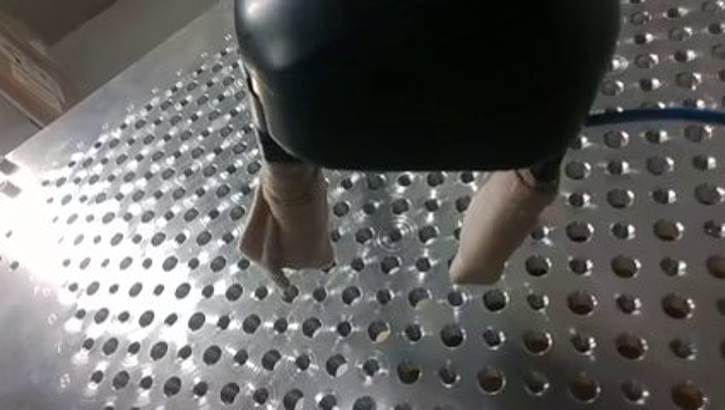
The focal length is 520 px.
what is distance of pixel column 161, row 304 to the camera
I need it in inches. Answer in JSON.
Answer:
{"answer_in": 9.4}
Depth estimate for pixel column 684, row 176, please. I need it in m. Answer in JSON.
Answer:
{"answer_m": 0.186}
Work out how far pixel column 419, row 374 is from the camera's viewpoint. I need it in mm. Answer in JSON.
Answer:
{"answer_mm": 180}
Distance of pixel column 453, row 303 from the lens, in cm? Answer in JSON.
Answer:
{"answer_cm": 19.2}
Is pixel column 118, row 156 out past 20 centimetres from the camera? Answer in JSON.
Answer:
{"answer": true}
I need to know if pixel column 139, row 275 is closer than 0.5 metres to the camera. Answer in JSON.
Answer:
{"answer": true}
